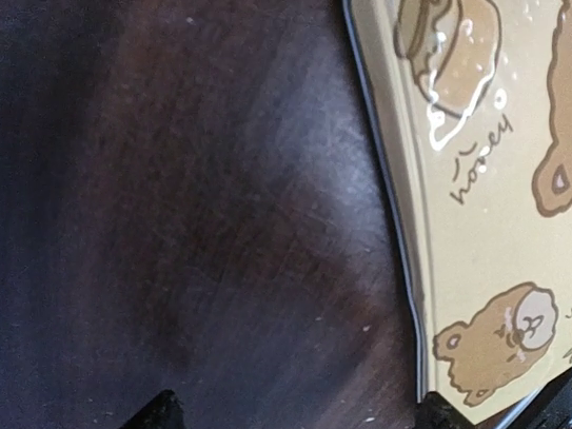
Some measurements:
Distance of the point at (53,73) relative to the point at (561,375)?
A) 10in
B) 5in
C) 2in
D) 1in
A

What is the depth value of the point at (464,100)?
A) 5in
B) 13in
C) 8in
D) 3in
D

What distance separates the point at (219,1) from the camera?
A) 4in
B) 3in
B

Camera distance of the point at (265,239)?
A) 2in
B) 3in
B

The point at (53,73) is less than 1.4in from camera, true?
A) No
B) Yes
A

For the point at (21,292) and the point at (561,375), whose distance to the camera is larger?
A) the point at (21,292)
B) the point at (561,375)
B

